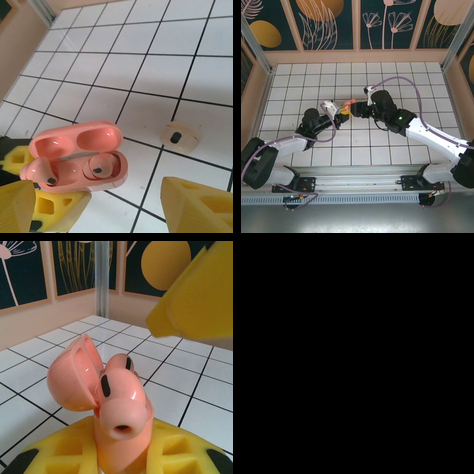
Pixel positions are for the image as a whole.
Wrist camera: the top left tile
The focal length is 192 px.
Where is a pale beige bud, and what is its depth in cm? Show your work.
Position in the image: (180, 137)
Opposite edges: (174, 151), (186, 125)
Size in the image = √((186 − 174)² + (151 − 125)²) = 29 px
Real size ≈ 4.5 cm
Depth = focal length × real size ÷ size in the image = 192 × 4.5 ÷ 29 = 29.8 cm
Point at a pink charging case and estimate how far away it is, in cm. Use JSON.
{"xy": [105, 182], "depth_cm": 11.8}
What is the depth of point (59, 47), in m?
0.604
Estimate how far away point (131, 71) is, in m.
0.425
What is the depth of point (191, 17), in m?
0.418
